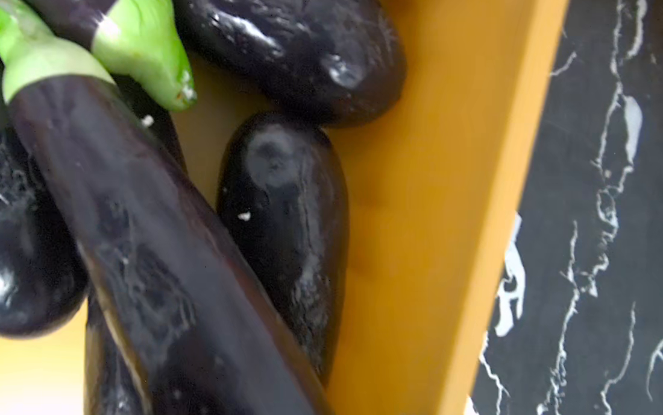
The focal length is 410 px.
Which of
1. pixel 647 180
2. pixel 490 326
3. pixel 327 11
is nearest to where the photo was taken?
pixel 327 11

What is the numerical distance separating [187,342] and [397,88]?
87mm

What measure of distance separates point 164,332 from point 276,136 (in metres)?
0.058

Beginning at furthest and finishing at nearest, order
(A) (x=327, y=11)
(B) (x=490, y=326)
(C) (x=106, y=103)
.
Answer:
1. (B) (x=490, y=326)
2. (A) (x=327, y=11)
3. (C) (x=106, y=103)

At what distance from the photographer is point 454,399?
10.0 centimetres

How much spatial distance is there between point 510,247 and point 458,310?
0.343 feet

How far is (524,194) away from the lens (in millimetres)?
194

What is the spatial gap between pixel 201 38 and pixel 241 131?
0.027 m

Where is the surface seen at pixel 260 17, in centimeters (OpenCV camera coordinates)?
(-1.9, -4.7, 10.6)

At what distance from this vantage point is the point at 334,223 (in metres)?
0.117

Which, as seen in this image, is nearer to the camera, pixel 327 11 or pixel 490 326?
pixel 327 11

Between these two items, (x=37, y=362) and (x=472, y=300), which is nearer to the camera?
(x=472, y=300)

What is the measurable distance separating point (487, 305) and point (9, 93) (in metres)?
0.118

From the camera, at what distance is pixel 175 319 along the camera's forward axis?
0.078 m

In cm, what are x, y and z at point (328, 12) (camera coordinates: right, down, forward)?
(-0.2, -4.8, 11.0)

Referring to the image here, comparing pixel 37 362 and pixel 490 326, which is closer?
pixel 37 362

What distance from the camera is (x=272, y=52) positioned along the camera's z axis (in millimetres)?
109

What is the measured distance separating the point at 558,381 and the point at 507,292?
0.048 metres

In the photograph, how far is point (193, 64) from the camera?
0.446ft

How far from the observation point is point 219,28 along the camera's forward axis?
106 mm

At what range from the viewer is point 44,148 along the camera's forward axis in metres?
0.078

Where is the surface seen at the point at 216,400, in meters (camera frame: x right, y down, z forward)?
(-0.023, 0.036, 0.077)

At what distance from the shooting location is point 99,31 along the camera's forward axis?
8.7cm
